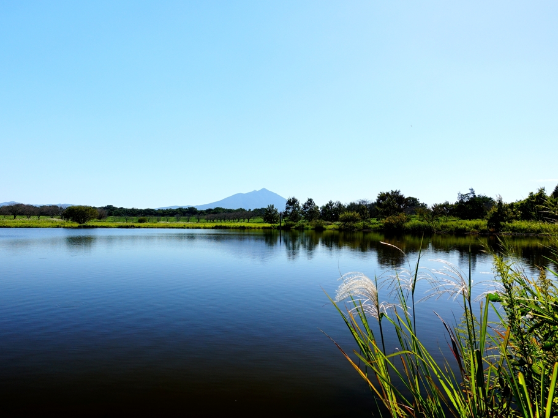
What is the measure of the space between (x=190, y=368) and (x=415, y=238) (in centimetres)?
5517

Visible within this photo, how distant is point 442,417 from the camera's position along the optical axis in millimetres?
2977

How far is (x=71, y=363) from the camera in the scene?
855 cm

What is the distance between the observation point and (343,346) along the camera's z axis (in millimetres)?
10176

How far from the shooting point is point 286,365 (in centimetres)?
884

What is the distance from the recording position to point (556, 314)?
308cm

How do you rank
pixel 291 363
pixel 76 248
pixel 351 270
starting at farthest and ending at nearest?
1. pixel 76 248
2. pixel 351 270
3. pixel 291 363

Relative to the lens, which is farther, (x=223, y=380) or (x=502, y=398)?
(x=223, y=380)

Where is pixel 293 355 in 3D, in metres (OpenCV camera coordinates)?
(0.37, 3.75, 9.42)

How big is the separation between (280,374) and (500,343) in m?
5.46

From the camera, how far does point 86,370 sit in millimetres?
8180

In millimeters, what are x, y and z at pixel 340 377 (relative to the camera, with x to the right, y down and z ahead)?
(1382, 3775, 8304)

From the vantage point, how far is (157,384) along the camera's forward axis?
7681mm

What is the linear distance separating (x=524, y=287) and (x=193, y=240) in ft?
171

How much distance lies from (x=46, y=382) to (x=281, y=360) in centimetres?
516

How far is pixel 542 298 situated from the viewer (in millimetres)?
3070

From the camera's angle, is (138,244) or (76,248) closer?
(76,248)

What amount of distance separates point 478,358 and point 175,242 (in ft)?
167

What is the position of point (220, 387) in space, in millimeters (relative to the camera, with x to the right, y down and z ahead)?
(-1210, 3714, 7617)

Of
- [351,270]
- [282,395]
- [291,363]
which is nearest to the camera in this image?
[282,395]

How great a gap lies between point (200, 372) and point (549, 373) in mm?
6809

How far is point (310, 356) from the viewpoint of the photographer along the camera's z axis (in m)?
9.44

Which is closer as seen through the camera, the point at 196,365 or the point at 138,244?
the point at 196,365
